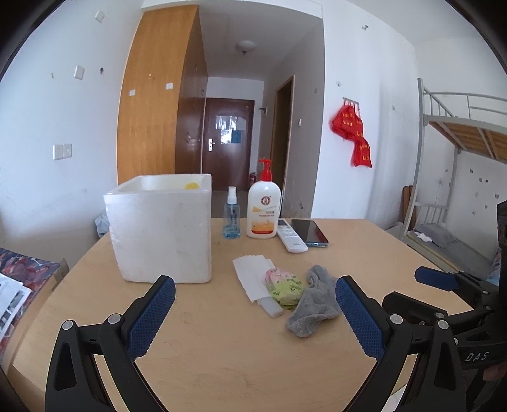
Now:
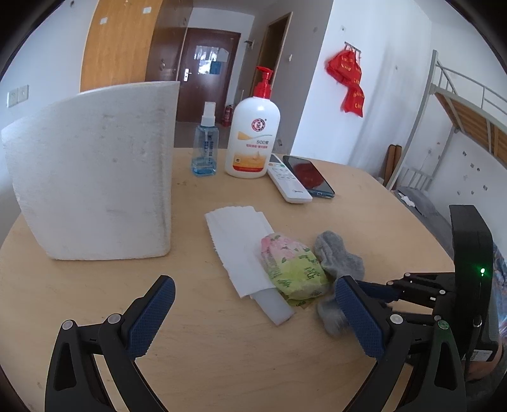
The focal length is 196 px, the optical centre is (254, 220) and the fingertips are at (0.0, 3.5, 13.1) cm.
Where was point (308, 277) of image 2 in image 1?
[292, 290]
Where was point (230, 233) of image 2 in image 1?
[247, 270]
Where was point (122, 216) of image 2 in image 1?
[185, 255]
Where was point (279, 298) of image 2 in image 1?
[275, 302]
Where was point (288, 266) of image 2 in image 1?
[280, 284]
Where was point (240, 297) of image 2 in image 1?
[251, 302]
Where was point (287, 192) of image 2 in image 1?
[289, 245]
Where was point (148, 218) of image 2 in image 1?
[199, 257]
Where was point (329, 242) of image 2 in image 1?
[316, 272]
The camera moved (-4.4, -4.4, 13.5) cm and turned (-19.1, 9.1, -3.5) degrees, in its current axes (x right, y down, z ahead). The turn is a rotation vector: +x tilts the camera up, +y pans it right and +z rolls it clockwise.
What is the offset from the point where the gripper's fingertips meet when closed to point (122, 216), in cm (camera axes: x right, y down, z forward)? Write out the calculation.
Same point in image 1: (185, 255)
Lens distortion: too large to triangulate
Depth by eye ≈ 13.6 cm
Right of the camera ≈ -11.0 cm
Down from the camera ≈ -0.4 cm
From the fingertips = (right, down, depth) - fingertips = (-11.0, -0.4, 13.6) - (0.0, 3.5, 13.1) = (-11.0, -3.9, 0.5) cm
Between the fingers? no
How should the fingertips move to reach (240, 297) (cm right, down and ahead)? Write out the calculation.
Same point in image 1: (251, 302)
Lens distortion: small
Corrected for the turn = (251, 302) rotated by (19.1, -9.1, 3.5) degrees = (218, 232)
Disparity in y = 232 - 297 = -65 px
Pixels from centre = 232 - 220 = 12 px
Depth = (focal length × move down - pixels from centre × move ahead) / disparity = (196 × (-4.4) - 12 × 13.5) / (-65) = (-862.4 - 162) / (-65) = -1024.4 / (-65) = 15.8 cm
Right of the camera ≈ -1.2 cm
Down from the camera ≈ 6.6 cm
From the fingertips = (right, down, depth) - fingertips = (-1.2, 6.6, 15.8) - (0.0, 3.5, 13.1) = (-1.2, 3.1, 2.7) cm
Between the fingers? no
